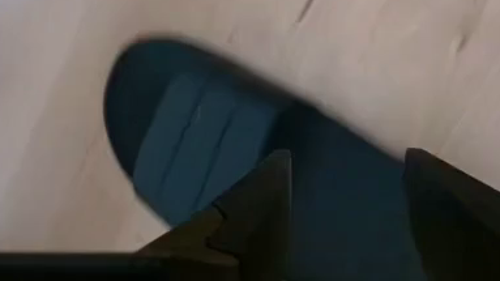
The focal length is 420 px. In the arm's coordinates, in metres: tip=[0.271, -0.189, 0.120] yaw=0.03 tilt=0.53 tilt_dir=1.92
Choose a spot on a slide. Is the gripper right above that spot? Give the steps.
Slide: pixel (212, 145)
Spot straight below the gripper: (357, 164)
Error right in the image ≈ -0.064 m
Error up in the image ≈ 0.009 m
Image right, in the arm's axes = (cos(yaw), sin(yaw)) = (cos(0.03), sin(0.03)) = (1.000, 0.030)
Image up, in the arm's axes = (-sin(yaw), cos(yaw)) = (-0.030, 1.000)
Move = error right × image right + error up × image up = -0.064 × (1.000, 0.030) + 0.009 × (-0.030, 1.000) = (-0.064, 0.007) m
Goal = tip + move = (0.271, -0.189) + (-0.064, 0.007) = (0.207, -0.182) m
Distance to move = √((-0.064)² + 0.007²) = 0.064 m
Lined up (within 0.02 m)? 0.064 ≥ 0.02, so no
